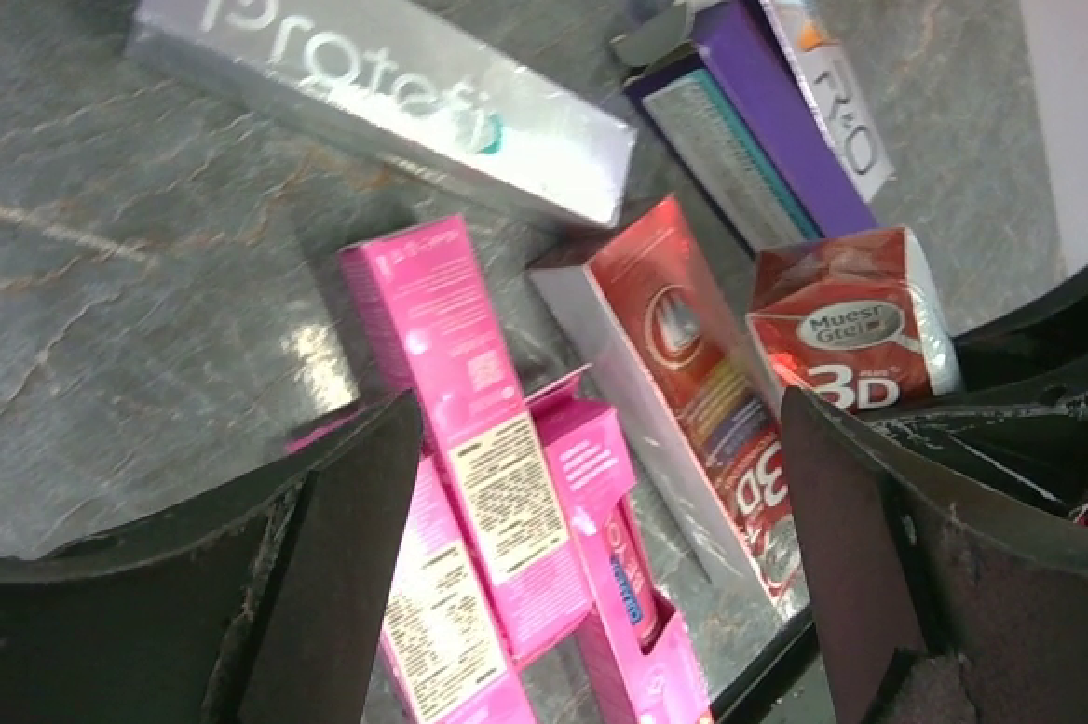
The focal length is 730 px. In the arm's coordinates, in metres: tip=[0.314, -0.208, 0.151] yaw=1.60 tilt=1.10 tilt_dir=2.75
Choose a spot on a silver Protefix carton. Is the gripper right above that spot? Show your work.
Silver Protefix carton: pixel (246, 13)
Spot straight below the gripper: (358, 390)
Gap right in the image ≈ -0.049 m
Gap up in the image ≈ 0.108 m
Image right, in the arm's axes = (cos(yaw), sin(yaw)) = (cos(1.60), sin(1.60)) = (-0.029, 1.000)
Image up, in the arm's axes = (-sin(yaw), cos(yaw)) = (-1.000, -0.029)
Move = gap right · image right + gap up · image up = -0.049 · (-0.029, 1.000) + 0.108 · (-1.000, -0.029) = (-0.107, -0.052) m
Goal = tip + move = (0.314, -0.208) + (-0.107, -0.052) = (0.207, -0.260) m
Length of the move = √((-0.107)² + (-0.052)²) = 0.119 m
Lined up (within 0.02 m)? 0.119 ≥ 0.02, so no
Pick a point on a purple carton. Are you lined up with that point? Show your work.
Purple carton: pixel (714, 88)
Spot straight below the gripper: (358, 390)
Gap right in the image ≈ 0.138 m
Gap up in the image ≈ 0.129 m
Image right, in the arm's axes = (cos(yaw), sin(yaw)) = (cos(1.60), sin(1.60)) = (-0.029, 1.000)
Image up, in the arm's axes = (-sin(yaw), cos(yaw)) = (-1.000, -0.029)
Move = gap right · image right + gap up · image up = 0.138 · (-0.029, 1.000) + 0.129 · (-1.000, -0.029) = (-0.133, 0.134) m
Goal = tip + move = (0.314, -0.208) + (-0.133, 0.134) = (0.181, -0.074) m
Length of the move = √((-0.133)² + 0.134²) = 0.189 m
Lined up (within 0.02 m)? 0.189 ≥ 0.02, so no
